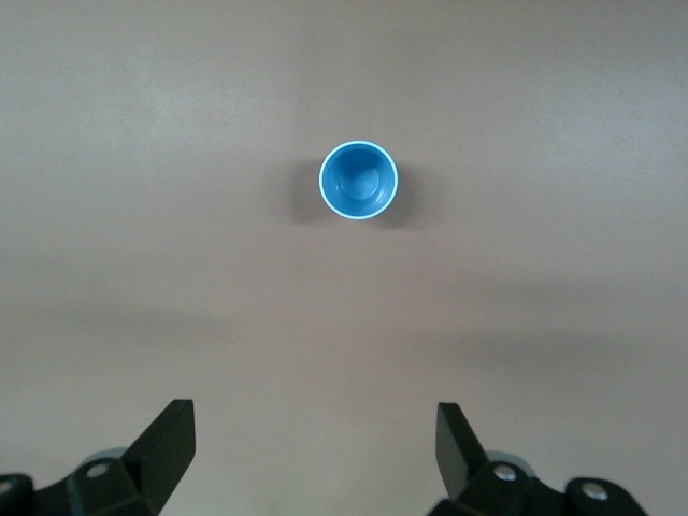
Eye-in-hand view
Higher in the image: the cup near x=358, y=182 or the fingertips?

The cup near x=358, y=182.

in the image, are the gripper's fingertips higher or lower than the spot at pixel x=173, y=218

Lower.

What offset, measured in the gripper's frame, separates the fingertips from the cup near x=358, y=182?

Right 1.1in / up 4.5in / forward 14.4in.

